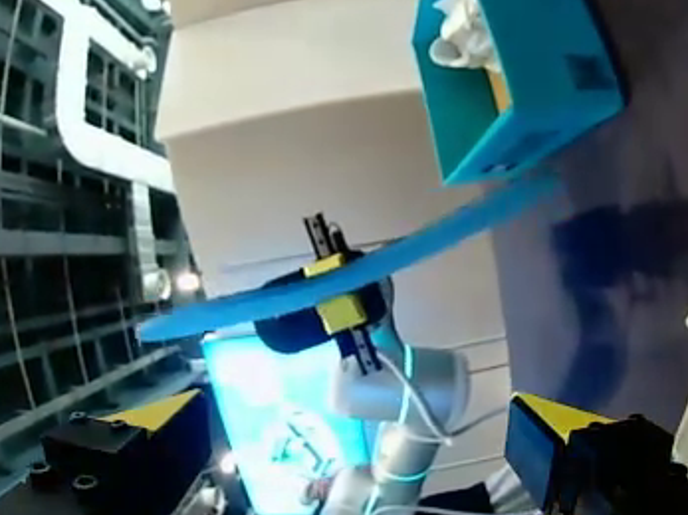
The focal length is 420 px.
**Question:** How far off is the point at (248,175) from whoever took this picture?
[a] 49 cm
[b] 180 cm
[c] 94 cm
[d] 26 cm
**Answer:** b

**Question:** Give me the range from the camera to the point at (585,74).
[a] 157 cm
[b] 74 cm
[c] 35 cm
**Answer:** c

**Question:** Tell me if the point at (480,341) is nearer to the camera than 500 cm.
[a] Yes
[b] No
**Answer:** a

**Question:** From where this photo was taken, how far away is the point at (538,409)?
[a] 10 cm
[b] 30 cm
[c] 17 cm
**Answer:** a

